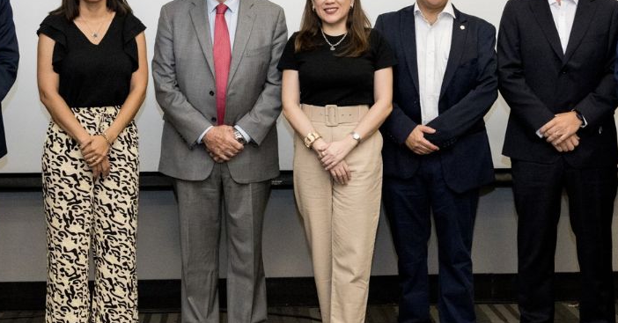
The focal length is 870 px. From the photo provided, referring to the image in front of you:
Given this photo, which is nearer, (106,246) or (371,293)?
(106,246)

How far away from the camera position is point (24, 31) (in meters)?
4.06

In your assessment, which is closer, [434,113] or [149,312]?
[434,113]

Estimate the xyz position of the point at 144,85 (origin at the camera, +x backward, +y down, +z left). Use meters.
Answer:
(-3.33, -0.29, 0.63)

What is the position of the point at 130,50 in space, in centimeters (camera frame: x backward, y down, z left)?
(-328, -42, 68)

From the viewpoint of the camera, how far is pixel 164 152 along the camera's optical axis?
3470 millimetres

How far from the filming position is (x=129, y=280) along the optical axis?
337 centimetres

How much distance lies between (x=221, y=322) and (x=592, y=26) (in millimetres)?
2121

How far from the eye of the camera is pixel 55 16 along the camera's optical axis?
323cm

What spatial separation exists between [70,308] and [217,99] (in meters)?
0.97

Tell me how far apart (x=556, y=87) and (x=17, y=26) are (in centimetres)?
247

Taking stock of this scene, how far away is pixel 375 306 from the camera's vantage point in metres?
4.38

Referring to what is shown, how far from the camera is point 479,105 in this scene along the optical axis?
337 centimetres

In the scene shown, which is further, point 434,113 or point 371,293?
point 371,293

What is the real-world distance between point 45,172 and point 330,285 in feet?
3.80

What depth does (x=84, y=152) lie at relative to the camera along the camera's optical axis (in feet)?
10.4

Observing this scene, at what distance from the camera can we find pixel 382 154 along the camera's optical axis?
3.51 meters

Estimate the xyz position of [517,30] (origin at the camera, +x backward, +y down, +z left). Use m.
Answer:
(-3.44, -0.52, -0.82)

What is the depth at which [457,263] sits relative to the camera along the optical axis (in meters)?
3.49

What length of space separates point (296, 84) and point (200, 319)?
1031 mm

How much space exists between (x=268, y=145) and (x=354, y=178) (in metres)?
0.43
